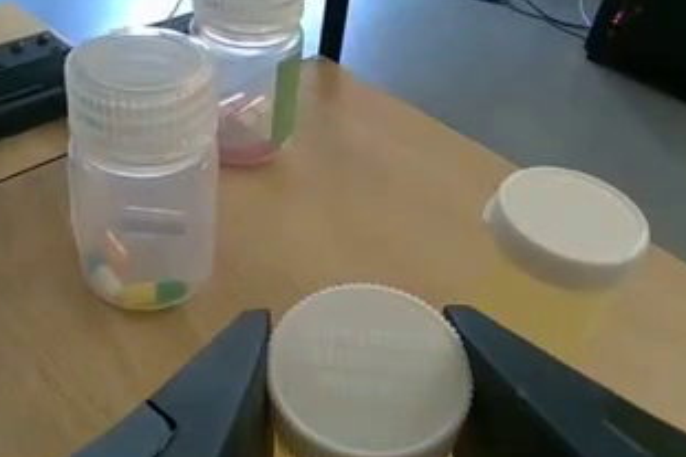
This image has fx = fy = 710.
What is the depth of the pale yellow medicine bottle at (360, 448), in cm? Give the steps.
Actual size ≈ 2.0 cm
Opposite edges: (279, 448), (451, 448)
Size in the image = 451 − 279 = 172 px
Distance from the camera = focal length × actual size ÷ size in the image = 710 × 2.0 ÷ 172 = 8.3 cm
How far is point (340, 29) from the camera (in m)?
0.279
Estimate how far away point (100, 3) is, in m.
2.537
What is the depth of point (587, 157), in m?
2.107
